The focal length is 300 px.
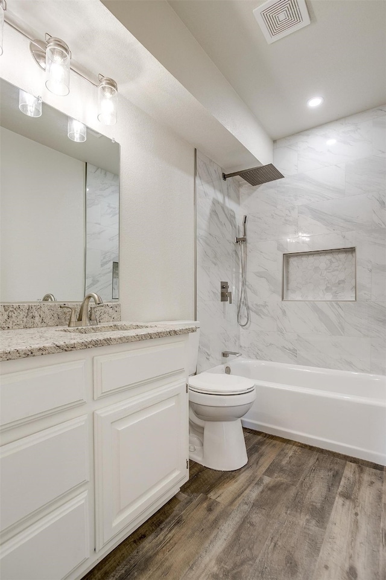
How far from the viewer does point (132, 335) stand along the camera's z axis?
122 centimetres

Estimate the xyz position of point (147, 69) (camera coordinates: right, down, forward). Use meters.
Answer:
(-0.25, -1.22, 1.67)

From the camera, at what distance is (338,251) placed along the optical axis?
2707mm

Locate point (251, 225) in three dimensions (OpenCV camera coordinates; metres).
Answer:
(0.62, -0.68, 3.16)

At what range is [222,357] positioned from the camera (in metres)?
2.83

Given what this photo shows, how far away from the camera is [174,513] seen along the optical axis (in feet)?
4.71

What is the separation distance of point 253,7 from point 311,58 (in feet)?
1.92

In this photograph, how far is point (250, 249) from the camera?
3156 millimetres

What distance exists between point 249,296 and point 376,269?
3.79ft

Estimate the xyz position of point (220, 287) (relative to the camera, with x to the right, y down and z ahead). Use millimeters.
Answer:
(260, -26, 2857)

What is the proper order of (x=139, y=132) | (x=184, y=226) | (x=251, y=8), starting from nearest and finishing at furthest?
(x=251, y=8)
(x=139, y=132)
(x=184, y=226)

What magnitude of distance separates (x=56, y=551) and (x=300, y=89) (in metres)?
2.98

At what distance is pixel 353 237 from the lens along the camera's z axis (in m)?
2.58

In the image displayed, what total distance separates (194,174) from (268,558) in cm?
246

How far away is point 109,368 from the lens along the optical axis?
3.71ft

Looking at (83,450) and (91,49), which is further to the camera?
(91,49)

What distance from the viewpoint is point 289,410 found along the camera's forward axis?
2225mm

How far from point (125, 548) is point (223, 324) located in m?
1.89

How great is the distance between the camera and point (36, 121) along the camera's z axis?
1.48m

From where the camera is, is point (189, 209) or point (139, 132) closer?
point (139, 132)

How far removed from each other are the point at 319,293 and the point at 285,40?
1927 mm

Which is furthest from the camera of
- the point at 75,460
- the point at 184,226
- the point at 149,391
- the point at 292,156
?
the point at 292,156

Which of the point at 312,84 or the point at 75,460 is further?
the point at 312,84
